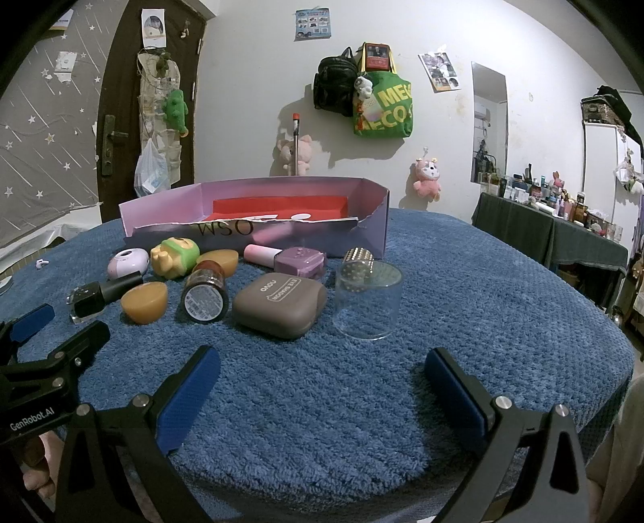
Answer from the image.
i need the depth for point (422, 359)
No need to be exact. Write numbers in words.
Twelve centimetres
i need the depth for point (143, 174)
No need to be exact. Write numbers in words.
Seventy-nine centimetres
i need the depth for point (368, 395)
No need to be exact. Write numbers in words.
Ten centimetres
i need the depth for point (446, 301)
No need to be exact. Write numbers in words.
Seventeen centimetres
